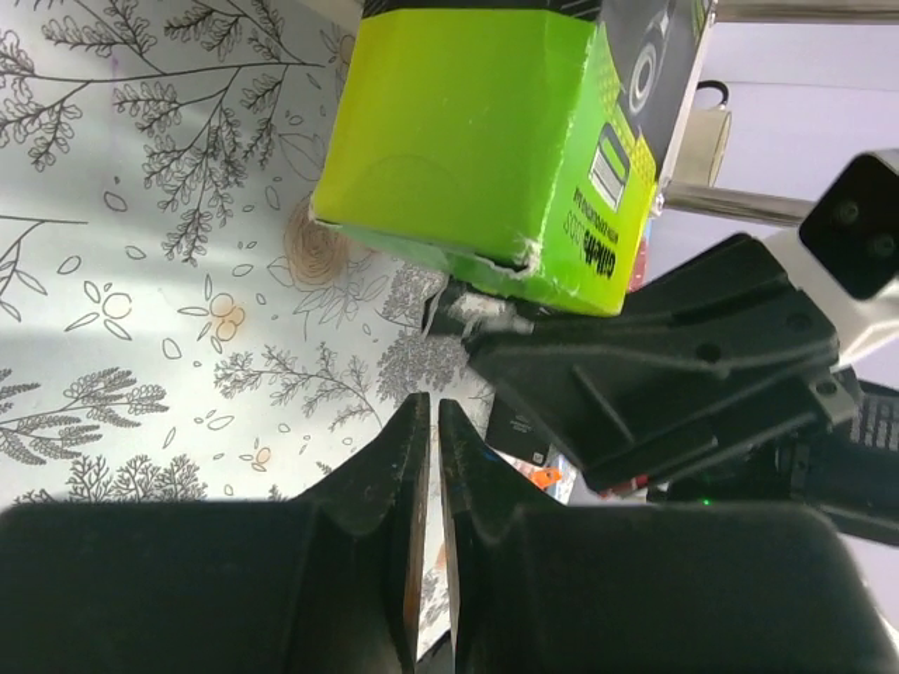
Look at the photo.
from the fingertips, is the box at (503, 129) under 4.4 centimeters away
Reply YES or NO.
=> NO
